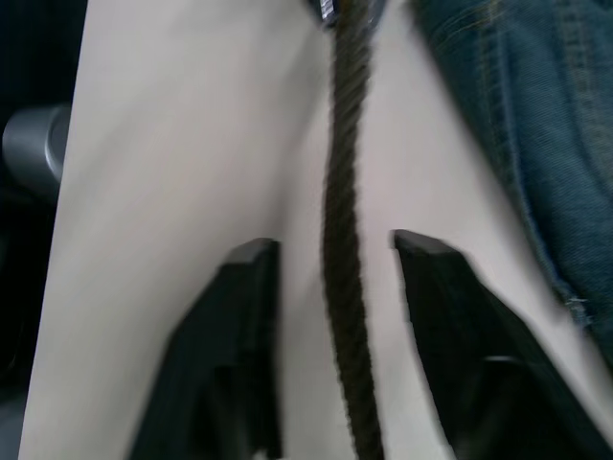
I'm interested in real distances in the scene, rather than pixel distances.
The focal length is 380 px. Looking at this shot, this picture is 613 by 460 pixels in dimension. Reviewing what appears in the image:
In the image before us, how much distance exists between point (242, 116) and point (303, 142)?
0.107 ft

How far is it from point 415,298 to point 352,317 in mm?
14

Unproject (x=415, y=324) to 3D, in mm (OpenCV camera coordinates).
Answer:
(24, 21, 83)

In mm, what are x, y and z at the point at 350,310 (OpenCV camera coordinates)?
(9, 18, 81)

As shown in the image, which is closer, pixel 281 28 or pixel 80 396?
pixel 80 396

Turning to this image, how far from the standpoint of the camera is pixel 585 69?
176mm

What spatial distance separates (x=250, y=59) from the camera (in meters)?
0.192

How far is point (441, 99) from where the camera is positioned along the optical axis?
0.182 meters

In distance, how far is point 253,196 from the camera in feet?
0.525

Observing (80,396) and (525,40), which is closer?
(80,396)

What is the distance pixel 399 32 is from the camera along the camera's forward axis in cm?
20.0

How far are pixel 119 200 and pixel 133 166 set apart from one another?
1.8 cm

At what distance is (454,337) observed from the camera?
63 mm

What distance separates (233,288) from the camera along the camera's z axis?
69 mm

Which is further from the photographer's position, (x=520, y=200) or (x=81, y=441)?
(x=520, y=200)

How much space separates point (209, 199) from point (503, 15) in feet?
0.568

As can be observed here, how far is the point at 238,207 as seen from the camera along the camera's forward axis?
15.8 cm

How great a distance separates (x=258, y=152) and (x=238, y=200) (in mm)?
25

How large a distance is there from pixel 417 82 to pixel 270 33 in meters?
0.082

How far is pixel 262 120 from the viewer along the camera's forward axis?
0.177 meters

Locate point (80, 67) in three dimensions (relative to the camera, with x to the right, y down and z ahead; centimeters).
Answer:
(-11.6, -8.3, 19.1)

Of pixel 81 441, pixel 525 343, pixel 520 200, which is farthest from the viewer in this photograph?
pixel 520 200

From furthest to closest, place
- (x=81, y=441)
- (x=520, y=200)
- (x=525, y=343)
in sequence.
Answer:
(x=520, y=200)
(x=81, y=441)
(x=525, y=343)
